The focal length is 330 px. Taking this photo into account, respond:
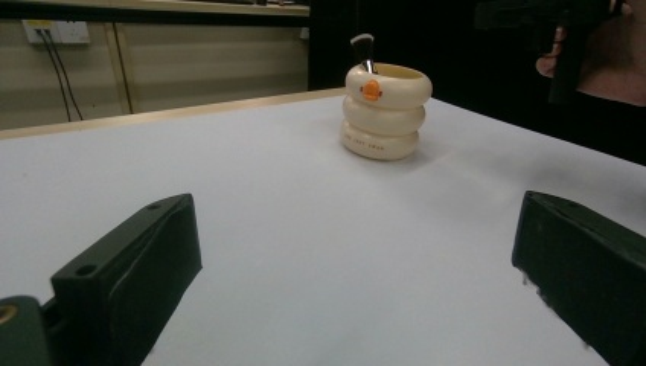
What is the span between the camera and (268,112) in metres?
0.518

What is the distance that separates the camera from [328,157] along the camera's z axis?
0.399 metres

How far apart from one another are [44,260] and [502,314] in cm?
30.9

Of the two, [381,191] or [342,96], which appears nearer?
[381,191]

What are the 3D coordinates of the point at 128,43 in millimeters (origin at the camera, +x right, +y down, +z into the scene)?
(-783, -564, 1320)

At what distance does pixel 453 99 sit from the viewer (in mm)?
1172

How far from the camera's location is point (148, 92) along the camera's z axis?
145.3cm

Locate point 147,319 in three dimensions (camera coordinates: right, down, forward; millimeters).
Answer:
(-35, 27, 66)

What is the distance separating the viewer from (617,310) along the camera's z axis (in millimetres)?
66

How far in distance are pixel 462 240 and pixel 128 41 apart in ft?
4.929

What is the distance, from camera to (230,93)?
1721 mm

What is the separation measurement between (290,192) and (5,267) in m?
0.210

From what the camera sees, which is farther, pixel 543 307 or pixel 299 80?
pixel 299 80

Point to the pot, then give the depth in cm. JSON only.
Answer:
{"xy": [384, 115], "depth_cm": 37.0}

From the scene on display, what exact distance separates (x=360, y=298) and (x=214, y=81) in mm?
1625

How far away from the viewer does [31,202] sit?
0.886 ft

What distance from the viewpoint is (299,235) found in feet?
0.885

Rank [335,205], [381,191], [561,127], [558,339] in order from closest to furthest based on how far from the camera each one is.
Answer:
1. [558,339]
2. [335,205]
3. [381,191]
4. [561,127]
